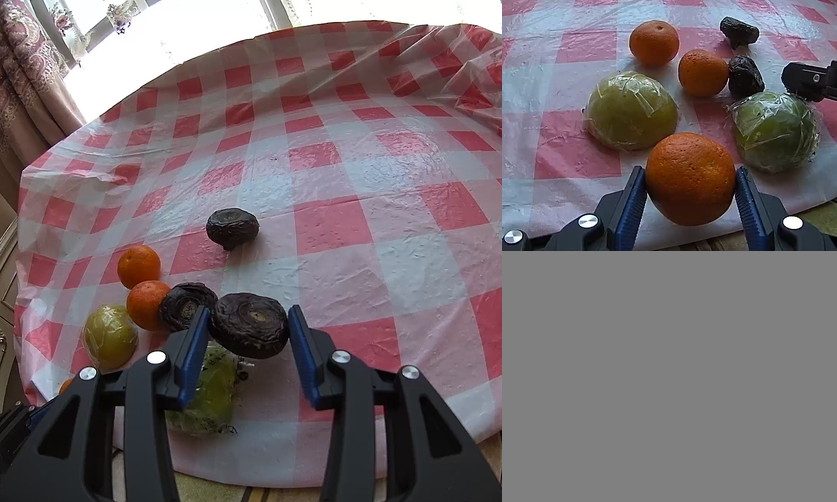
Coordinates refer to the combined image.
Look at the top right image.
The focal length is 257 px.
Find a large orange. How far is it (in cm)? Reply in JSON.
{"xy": [690, 179], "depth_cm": 10.2}
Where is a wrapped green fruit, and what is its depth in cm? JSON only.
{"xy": [774, 130], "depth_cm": 15.3}
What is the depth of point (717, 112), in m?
0.194
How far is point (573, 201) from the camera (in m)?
0.129
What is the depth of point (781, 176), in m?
0.163
